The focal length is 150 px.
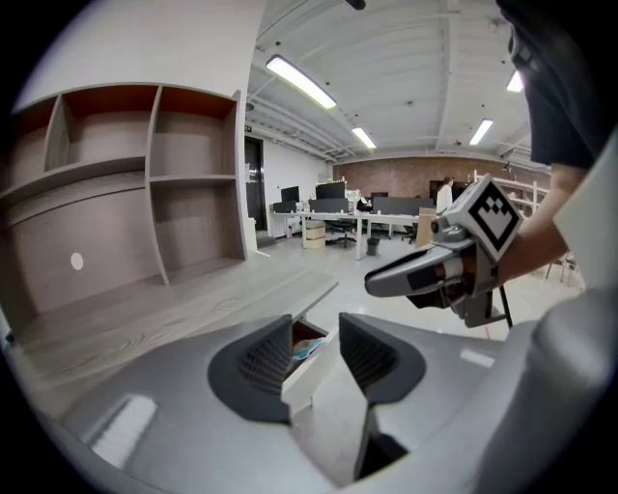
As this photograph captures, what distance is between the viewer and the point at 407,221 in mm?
1658

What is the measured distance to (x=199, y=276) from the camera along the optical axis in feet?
1.117

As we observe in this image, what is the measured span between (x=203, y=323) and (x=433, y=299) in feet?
1.112

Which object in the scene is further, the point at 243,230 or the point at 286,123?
the point at 286,123

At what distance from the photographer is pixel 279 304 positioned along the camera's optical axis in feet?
0.797

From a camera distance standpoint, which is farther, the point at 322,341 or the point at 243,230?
the point at 243,230

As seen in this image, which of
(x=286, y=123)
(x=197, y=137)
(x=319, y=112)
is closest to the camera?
(x=197, y=137)

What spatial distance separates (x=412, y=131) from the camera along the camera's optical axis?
2.474 meters

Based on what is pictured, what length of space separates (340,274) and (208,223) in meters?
1.697

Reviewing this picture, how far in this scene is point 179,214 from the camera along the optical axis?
0.373m

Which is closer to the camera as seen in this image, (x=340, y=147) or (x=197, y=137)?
(x=197, y=137)

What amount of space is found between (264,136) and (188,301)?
398.2 centimetres

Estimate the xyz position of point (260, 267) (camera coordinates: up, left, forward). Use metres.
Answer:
(-0.069, 0.144, 0.405)

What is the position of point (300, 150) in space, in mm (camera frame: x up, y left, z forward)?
(2775, 270, 3823)

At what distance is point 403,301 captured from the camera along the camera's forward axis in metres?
1.222

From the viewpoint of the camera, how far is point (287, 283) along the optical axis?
0.315 metres

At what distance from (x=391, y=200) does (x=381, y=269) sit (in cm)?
196.3

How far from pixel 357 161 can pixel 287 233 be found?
10.871 feet

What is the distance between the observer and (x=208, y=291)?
0.274 meters

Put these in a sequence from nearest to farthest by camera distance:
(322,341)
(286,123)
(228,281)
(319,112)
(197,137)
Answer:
1. (322,341)
2. (228,281)
3. (197,137)
4. (319,112)
5. (286,123)

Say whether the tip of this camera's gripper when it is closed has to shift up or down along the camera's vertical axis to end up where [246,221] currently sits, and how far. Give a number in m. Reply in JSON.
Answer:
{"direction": "up", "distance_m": 0.151}

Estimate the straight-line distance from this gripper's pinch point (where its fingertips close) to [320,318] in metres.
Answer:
1.201

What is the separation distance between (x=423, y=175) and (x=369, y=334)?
4944mm

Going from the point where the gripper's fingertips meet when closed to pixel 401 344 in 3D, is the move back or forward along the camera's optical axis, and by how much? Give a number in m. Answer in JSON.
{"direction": "back", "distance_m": 0.054}

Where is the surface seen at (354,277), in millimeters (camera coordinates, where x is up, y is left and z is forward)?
(-426, -573, 1780)

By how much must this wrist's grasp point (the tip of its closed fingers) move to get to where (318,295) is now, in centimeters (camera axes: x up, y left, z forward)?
(-4.5, -0.8, 15.7)

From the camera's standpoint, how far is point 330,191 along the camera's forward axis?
238.7 centimetres
